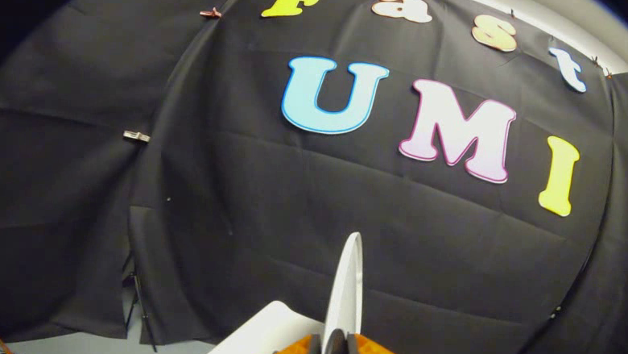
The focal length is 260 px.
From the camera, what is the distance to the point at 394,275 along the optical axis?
0.698 metres

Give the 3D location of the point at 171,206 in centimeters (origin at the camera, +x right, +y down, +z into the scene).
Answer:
(-55.8, 10.3, 92.6)

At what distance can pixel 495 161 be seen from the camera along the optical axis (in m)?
0.676

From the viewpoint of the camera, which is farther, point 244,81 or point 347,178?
point 244,81

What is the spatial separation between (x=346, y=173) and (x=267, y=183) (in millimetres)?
251

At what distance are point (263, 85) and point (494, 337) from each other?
1.311 meters

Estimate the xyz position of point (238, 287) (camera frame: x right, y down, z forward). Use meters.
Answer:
(-0.275, 0.431, 0.825)

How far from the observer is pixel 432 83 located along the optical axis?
75.7cm

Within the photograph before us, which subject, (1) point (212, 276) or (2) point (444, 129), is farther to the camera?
(1) point (212, 276)

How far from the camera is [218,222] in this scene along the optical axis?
2.850ft

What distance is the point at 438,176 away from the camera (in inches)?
28.05

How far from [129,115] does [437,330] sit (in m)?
1.391

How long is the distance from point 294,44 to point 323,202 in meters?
0.693

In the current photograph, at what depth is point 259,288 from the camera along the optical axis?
2.631ft

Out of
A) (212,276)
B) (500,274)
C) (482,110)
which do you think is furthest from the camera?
(212,276)

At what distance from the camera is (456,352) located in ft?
1.990

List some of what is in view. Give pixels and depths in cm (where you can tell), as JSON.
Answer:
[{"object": "black cloth wall", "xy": [264, 216], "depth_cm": 82.2}, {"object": "white toilet lid", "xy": [344, 289]}]

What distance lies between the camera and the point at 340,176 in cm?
77.9
